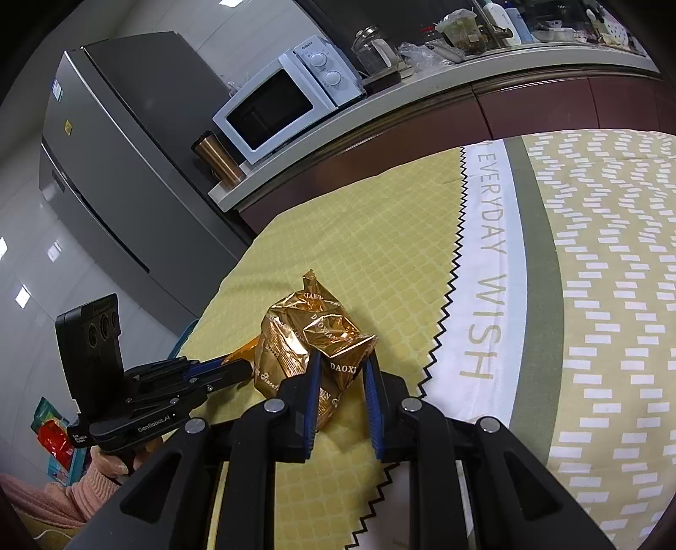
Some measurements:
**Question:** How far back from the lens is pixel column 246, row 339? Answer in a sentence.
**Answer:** The camera is separated from pixel column 246, row 339 by 24.7 cm.

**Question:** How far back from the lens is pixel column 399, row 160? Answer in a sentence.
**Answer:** The camera is separated from pixel column 399, row 160 by 53.0 cm.

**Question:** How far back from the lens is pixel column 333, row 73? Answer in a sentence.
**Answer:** The camera is separated from pixel column 333, row 73 by 53.5 cm.

